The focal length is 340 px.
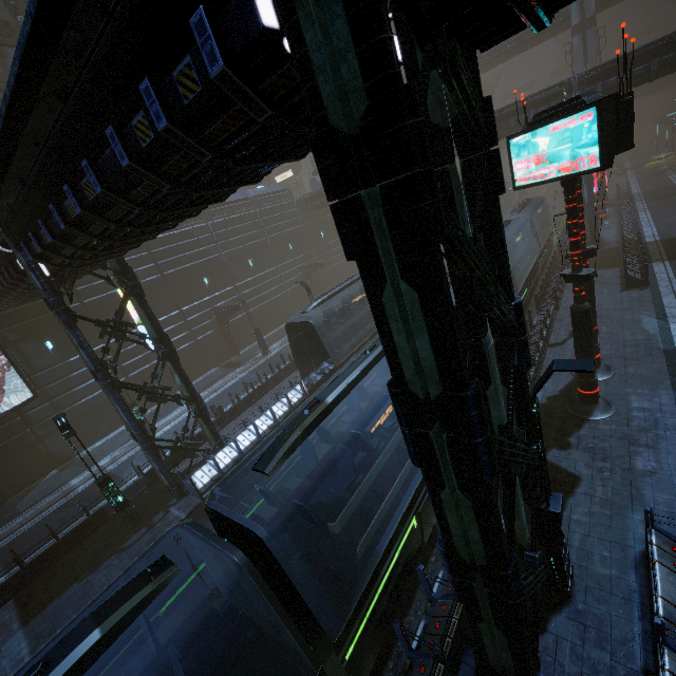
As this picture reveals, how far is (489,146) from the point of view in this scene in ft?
15.6

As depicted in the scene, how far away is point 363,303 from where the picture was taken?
64.8 ft

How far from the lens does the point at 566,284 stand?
22.2 metres

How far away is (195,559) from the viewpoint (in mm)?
11961

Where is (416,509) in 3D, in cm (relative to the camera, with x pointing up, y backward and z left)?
(-437, -861, -200)

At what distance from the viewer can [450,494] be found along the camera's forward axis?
469cm

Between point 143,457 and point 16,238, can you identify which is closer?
point 16,238

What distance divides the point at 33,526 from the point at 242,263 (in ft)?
80.0

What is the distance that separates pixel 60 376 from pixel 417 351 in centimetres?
2654

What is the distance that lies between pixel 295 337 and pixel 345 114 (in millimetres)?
14463

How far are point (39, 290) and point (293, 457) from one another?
1166cm

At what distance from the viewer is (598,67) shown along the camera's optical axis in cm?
2266

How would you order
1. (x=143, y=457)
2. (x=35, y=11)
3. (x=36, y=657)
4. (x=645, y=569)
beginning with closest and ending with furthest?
(x=35, y=11)
(x=645, y=569)
(x=36, y=657)
(x=143, y=457)

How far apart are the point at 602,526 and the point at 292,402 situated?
13.9 meters

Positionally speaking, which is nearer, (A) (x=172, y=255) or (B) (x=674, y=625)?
(B) (x=674, y=625)

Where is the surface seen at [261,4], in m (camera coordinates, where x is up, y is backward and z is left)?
(3.17, -3.21, 0.73)

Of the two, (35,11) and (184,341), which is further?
(184,341)

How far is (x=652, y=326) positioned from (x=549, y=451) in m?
9.31

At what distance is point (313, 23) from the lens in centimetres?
291

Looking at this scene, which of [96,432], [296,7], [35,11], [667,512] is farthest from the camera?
[96,432]

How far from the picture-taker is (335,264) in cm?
4428

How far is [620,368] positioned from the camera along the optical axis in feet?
43.6

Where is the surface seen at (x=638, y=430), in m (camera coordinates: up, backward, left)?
(-2.86, -10.47, -9.31)
